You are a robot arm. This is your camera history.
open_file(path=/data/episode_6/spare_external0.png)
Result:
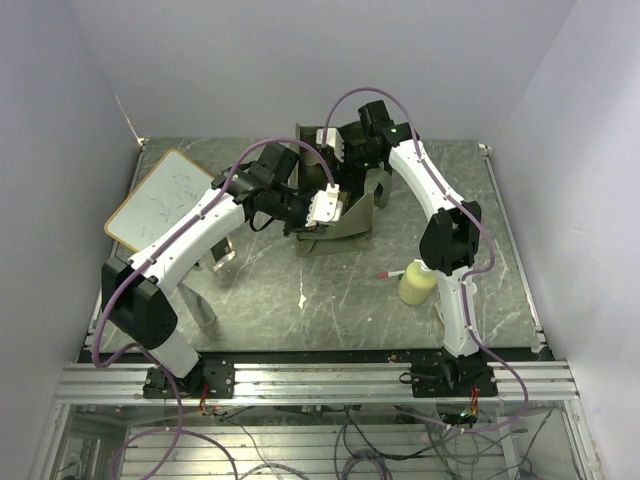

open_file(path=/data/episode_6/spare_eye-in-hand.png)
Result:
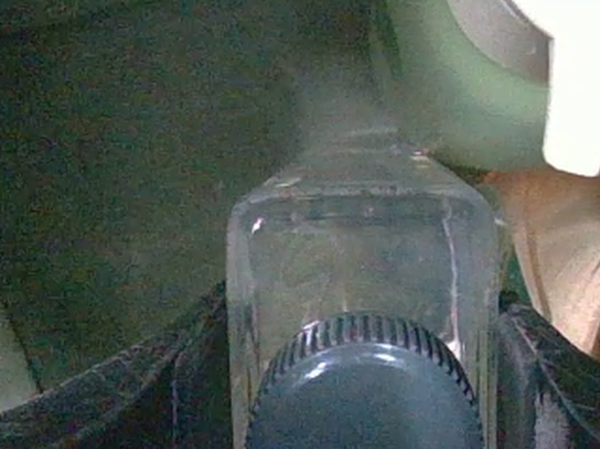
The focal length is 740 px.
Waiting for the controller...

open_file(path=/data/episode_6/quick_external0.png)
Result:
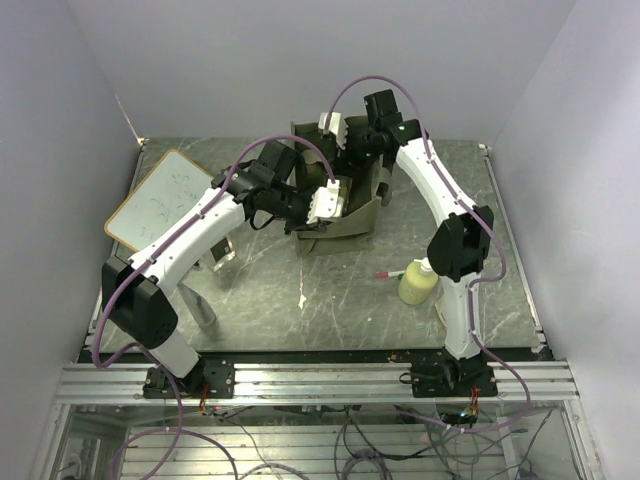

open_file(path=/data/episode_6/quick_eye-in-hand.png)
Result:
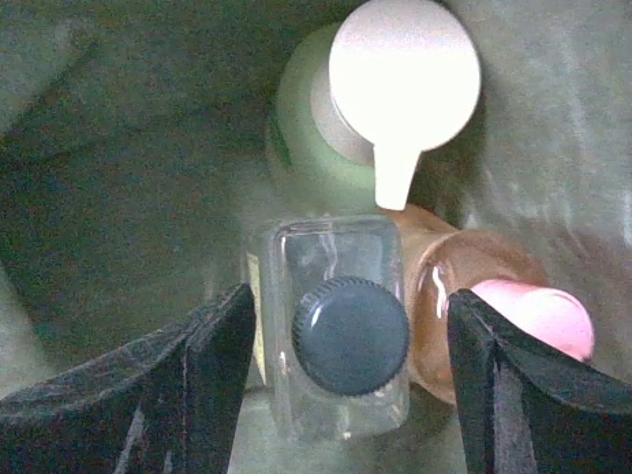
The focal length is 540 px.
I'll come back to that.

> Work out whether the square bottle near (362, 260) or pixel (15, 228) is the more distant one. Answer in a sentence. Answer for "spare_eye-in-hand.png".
Of the square bottle near (362, 260) and pixel (15, 228), the one farther from the camera is pixel (15, 228).
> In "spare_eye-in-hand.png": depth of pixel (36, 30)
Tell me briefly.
The photo places pixel (36, 30) at a depth of 27.8 cm.
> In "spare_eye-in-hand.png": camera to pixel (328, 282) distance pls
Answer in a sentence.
Seen from the camera, pixel (328, 282) lies at a depth of 13.0 cm.
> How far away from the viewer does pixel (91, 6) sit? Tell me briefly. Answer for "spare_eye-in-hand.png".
The scene depth at pixel (91, 6) is 27.3 cm.
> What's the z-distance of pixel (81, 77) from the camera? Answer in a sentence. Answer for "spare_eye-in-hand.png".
From the look of it, pixel (81, 77) is 28.0 cm from the camera.
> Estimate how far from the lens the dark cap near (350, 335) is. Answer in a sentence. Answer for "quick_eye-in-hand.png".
The distance between the lens and the dark cap near (350, 335) is 16.2 cm.
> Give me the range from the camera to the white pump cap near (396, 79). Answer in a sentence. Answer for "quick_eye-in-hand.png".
The photo places the white pump cap near (396, 79) at a depth of 16.1 cm.
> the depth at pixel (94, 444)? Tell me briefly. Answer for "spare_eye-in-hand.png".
In camera coordinates, pixel (94, 444) has a depth of 7.6 cm.
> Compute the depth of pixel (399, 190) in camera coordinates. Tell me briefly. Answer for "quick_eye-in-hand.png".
Pixel (399, 190) has a depth from the camera of 16.3 cm.
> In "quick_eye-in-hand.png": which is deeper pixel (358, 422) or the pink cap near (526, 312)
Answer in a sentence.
Ranking pixel (358, 422) and the pink cap near (526, 312) by depth, the farther comes out as pixel (358, 422).
